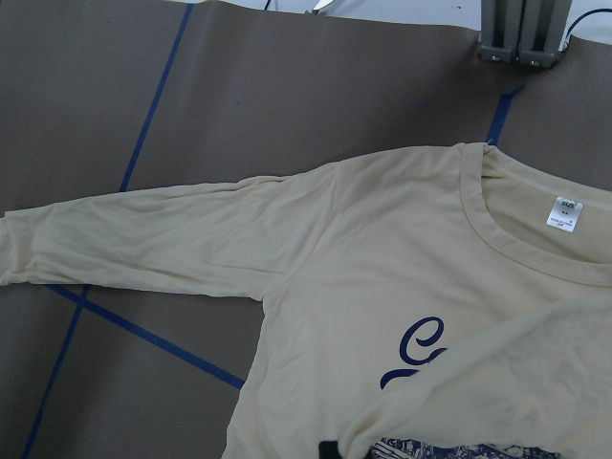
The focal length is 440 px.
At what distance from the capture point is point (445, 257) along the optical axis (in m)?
0.396

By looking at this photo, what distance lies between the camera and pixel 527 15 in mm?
334

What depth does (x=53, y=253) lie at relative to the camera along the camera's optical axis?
567 millimetres

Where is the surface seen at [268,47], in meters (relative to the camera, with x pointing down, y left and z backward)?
(-0.207, 0.045, -0.506)

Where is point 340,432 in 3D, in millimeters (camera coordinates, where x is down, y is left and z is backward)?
(184, -30, -397)

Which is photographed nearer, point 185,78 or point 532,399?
point 532,399

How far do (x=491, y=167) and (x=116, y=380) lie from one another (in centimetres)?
45.7

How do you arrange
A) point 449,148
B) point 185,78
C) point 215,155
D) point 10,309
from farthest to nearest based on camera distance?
point 10,309 > point 185,78 > point 215,155 > point 449,148

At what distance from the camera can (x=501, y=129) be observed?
0.398m

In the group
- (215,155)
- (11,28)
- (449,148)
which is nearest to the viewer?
(449,148)

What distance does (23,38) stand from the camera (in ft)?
2.217

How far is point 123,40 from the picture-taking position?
0.595 m

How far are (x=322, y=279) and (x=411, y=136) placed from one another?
0.164 m

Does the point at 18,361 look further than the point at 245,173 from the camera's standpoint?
Yes

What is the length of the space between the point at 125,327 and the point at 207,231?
15.0cm

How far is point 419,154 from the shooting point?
420 mm

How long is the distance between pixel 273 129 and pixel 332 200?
0.109 metres

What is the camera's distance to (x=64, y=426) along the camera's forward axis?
0.518 m

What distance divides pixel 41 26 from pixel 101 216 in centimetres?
34.5

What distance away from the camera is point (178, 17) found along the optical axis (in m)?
0.565

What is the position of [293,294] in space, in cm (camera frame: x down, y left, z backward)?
(6.6, 1.4, -44.2)

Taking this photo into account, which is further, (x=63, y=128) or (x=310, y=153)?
(x=63, y=128)

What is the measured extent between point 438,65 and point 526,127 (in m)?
0.103
